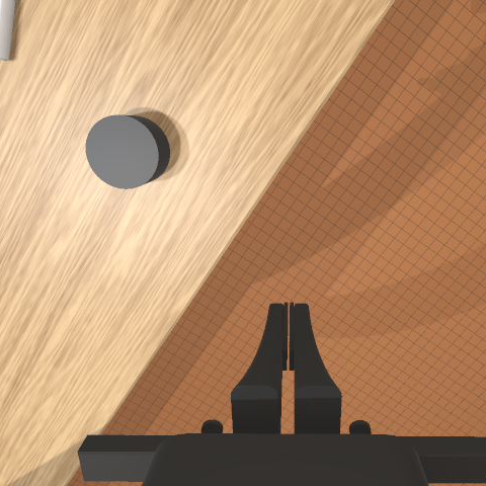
To point right at the cylinder, I need to shift 95 millimeters to the left and 55 millimeters up.
The fingertips would come level with the cylinder after a forward move of 89 millimeters.
Measured along the approach axis, the fingertips are short of the spot at pixel (258, 135) by 114 millimeters.
